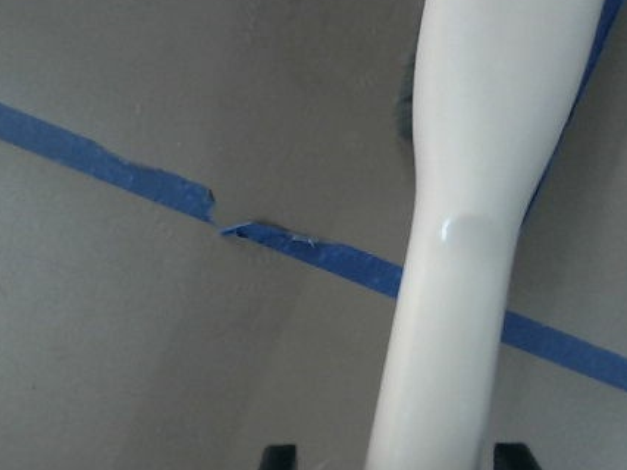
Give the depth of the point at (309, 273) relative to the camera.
207 mm
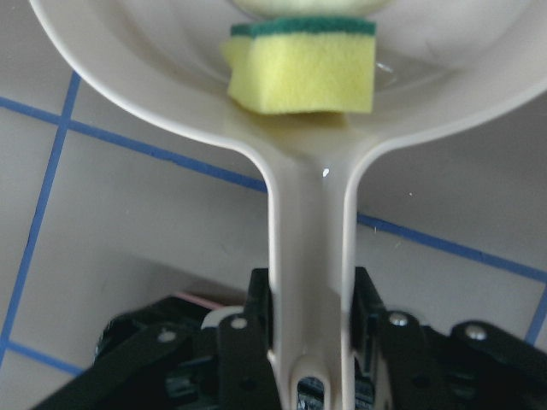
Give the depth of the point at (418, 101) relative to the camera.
177 mm
